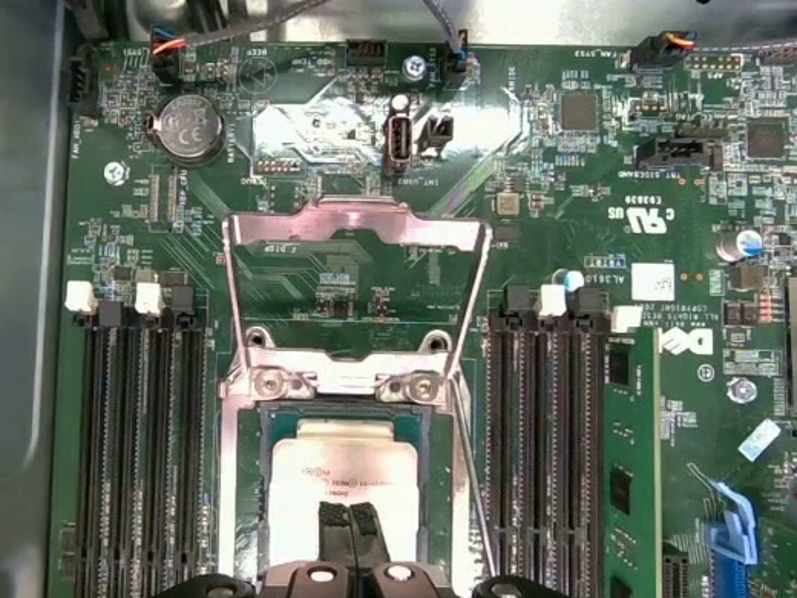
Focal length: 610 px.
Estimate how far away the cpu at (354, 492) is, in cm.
17.8
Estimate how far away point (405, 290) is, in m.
0.188
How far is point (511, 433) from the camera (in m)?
0.182
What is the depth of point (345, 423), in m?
0.180
